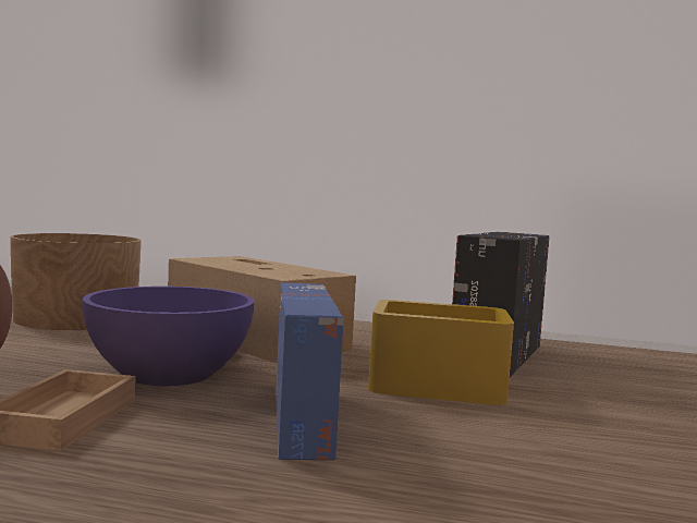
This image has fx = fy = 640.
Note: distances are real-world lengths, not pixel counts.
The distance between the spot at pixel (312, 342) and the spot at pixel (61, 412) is 15 centimetres.
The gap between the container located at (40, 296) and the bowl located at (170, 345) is 10 centimetres.
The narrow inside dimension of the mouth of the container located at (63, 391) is 4 centimetres.
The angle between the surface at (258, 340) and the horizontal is 90°.
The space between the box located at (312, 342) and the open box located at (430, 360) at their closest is 4 centimetres.
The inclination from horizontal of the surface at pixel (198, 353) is 64°.
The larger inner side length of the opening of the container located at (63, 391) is 7 centimetres.
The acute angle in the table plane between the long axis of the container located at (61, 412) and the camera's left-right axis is 83°.
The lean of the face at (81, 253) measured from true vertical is 1°.
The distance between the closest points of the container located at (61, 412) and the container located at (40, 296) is 18 centimetres.
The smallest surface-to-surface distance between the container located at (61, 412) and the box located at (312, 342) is 9 centimetres.
